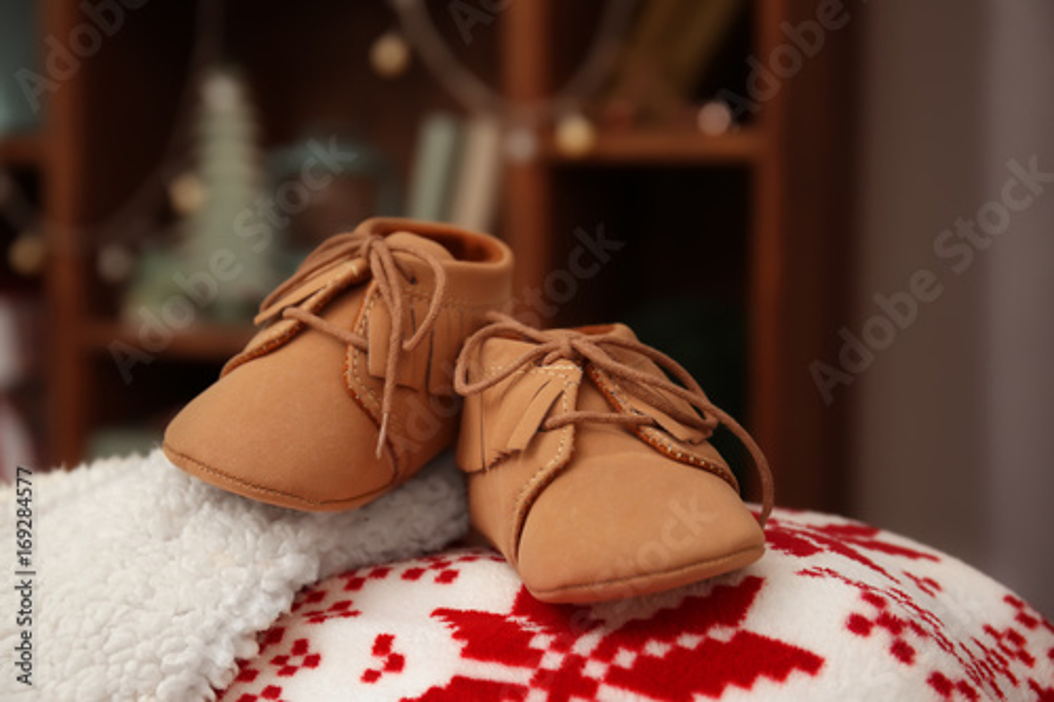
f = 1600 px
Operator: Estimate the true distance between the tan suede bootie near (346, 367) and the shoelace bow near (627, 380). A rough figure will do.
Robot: about 7 cm
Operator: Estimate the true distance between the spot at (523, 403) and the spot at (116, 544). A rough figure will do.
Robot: about 11 cm
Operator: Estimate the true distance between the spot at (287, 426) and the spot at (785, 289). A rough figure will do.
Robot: about 26 cm
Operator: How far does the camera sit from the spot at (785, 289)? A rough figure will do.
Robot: about 60 cm
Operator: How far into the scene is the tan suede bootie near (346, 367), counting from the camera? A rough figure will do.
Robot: about 40 cm
